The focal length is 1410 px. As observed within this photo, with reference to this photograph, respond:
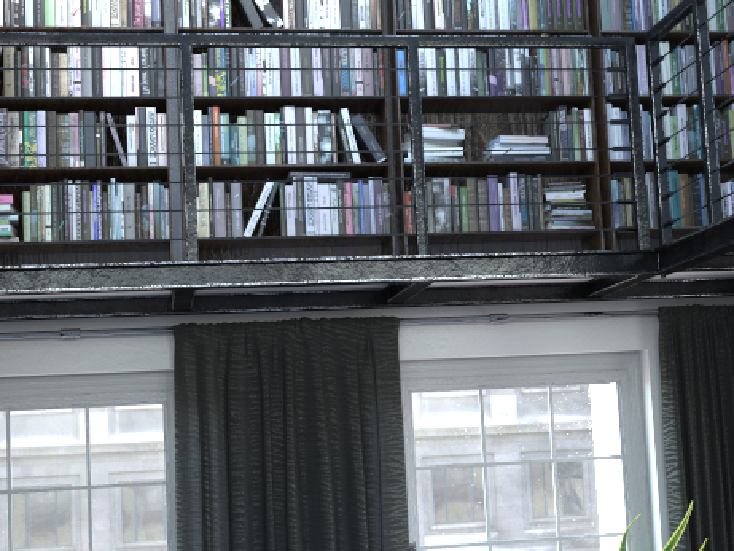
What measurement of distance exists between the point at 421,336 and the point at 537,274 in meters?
1.00

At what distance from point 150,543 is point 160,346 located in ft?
2.72

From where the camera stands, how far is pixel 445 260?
5.18 meters

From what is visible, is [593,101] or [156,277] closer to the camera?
[156,277]

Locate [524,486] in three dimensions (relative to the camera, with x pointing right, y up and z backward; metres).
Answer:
(0.70, -0.93, -6.20)

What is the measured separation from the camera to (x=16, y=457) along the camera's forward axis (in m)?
5.91

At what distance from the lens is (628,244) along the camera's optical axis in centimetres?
625

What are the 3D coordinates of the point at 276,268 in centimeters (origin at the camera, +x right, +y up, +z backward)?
(-32, 3, -509)

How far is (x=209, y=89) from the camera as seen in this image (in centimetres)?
581

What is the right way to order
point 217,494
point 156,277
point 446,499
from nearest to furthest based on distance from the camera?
point 156,277
point 217,494
point 446,499

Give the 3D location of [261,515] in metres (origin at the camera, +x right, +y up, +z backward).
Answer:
(-0.43, -0.98, -5.80)

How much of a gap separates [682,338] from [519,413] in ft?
2.59

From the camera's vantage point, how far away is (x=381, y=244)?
6053 millimetres

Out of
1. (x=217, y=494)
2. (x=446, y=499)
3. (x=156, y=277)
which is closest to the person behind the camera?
(x=156, y=277)

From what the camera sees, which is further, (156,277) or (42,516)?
(42,516)

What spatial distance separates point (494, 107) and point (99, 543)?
98.2 inches

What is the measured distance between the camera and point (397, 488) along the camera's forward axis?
587cm

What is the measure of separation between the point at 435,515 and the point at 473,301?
948 mm

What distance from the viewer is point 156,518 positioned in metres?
5.96

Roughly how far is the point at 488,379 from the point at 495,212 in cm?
78

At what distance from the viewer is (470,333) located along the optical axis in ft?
20.0

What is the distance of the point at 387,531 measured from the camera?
581 centimetres
